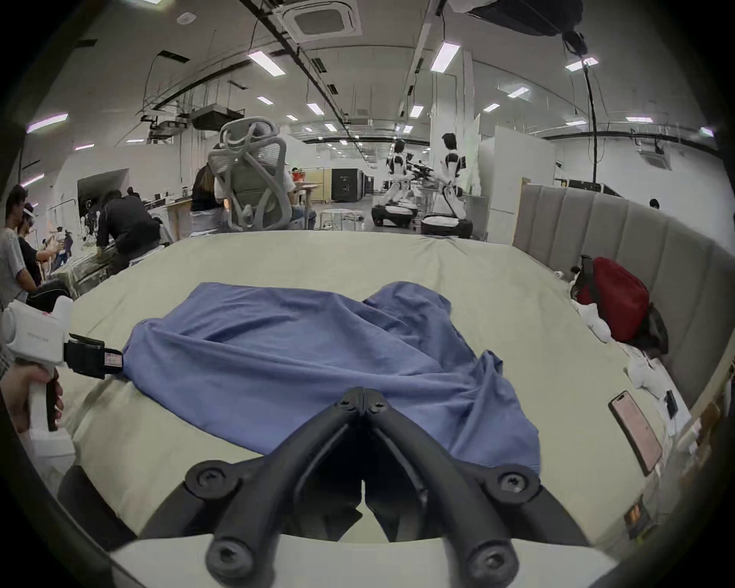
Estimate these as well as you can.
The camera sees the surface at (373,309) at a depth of 14.1 inches.
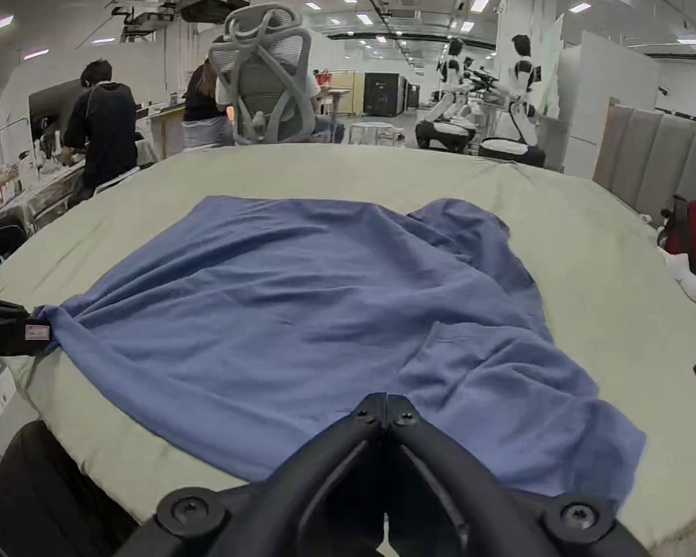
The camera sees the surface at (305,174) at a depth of 27.1 inches.
